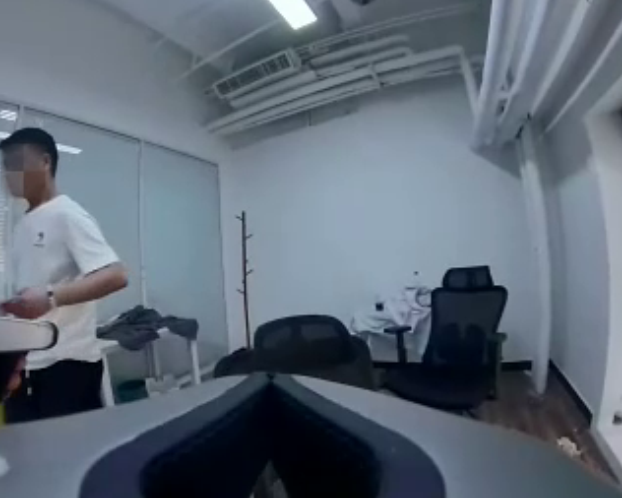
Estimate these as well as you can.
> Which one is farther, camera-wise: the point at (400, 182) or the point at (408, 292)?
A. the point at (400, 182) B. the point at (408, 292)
A.
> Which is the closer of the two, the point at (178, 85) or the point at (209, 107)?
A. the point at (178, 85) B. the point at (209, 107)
A.
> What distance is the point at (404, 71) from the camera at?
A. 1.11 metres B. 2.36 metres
B.
